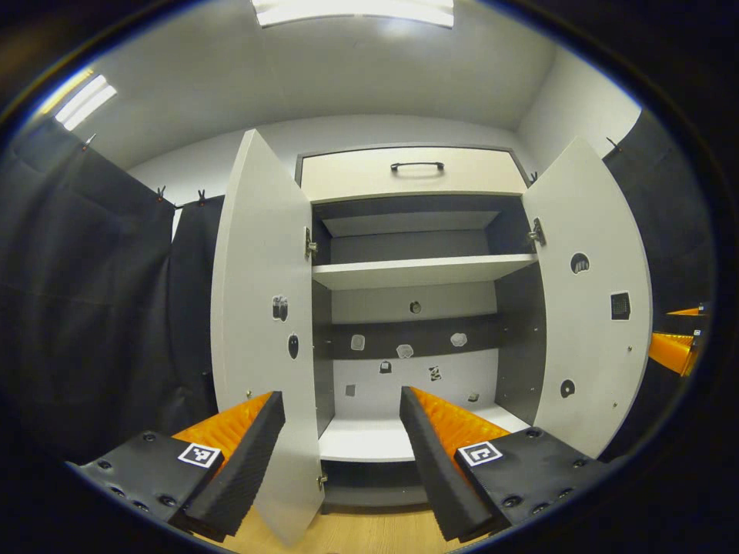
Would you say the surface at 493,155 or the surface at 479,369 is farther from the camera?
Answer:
the surface at 479,369
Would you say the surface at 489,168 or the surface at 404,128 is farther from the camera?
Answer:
the surface at 404,128
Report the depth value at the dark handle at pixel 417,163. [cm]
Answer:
19.8 centimeters
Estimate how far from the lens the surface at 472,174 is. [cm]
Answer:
19.7 centimeters
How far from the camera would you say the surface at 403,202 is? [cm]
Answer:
21.4 centimeters
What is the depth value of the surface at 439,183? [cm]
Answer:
19.7 centimeters
